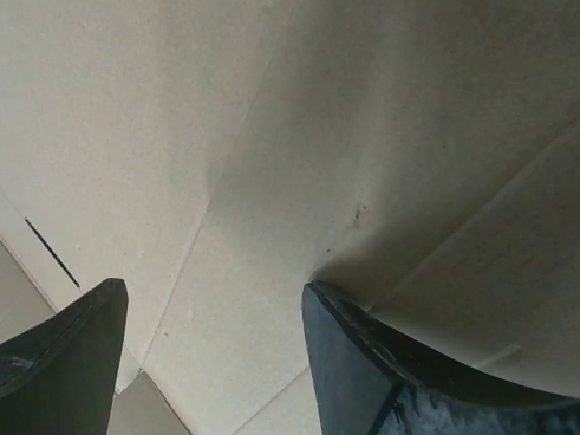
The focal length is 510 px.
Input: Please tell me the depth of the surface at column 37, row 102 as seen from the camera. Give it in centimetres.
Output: 22.8 centimeters
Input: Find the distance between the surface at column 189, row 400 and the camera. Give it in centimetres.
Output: 25.2 centimeters
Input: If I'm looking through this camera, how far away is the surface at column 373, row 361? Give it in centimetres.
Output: 8.9 centimeters
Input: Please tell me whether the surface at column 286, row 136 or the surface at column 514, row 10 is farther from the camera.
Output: the surface at column 286, row 136
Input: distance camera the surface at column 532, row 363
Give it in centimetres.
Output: 11.5 centimeters
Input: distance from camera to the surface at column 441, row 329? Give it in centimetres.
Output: 12.7 centimeters
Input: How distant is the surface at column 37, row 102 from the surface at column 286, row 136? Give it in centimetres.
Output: 15.4 centimeters
